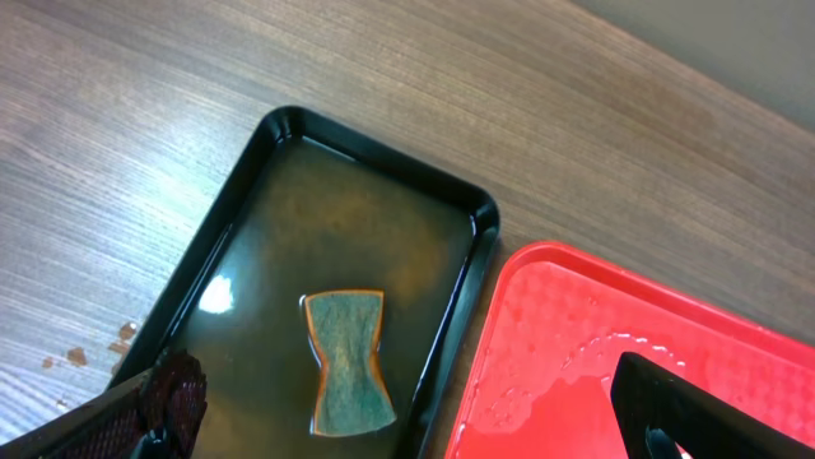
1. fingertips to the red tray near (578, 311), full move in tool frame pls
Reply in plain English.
You'd move 142 millimetres to the right, 139 millimetres down and 208 millimetres forward.
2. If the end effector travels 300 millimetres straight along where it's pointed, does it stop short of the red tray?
Nope
